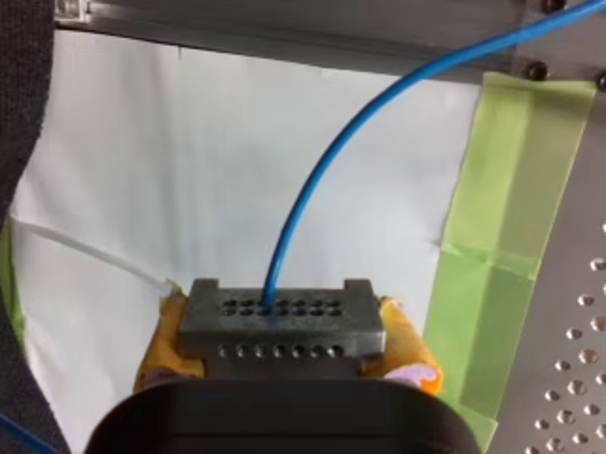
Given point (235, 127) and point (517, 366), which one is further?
point (235, 127)

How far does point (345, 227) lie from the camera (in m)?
0.347

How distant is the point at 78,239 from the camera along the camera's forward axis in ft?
1.542

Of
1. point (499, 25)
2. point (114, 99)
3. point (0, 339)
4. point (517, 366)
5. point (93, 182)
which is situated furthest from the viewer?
point (0, 339)

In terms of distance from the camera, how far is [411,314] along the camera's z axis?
0.343m

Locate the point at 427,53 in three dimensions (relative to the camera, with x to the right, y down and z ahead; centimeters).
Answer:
(6.4, -9.0, 30.3)

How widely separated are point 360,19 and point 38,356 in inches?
17.51

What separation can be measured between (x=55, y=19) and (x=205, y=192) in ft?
0.543

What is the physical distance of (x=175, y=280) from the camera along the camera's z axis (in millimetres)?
432

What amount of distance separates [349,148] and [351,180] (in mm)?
19

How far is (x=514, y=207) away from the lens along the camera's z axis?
0.300 meters

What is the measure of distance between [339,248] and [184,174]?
0.125 metres

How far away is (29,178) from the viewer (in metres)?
0.474

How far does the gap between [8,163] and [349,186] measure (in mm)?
275

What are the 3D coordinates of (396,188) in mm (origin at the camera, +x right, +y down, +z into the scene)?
(53, -22, 325)

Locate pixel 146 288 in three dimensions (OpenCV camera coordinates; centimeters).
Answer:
(-12.5, 4.9, 45.0)

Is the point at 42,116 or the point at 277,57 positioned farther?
the point at 42,116

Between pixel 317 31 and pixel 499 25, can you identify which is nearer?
pixel 499 25

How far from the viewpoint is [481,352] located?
1.083 ft

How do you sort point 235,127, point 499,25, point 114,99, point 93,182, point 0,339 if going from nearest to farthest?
point 499,25 < point 235,127 < point 114,99 < point 93,182 < point 0,339

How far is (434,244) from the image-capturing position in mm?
325

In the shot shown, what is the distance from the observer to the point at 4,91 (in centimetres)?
39.0

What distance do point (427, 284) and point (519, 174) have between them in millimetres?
80
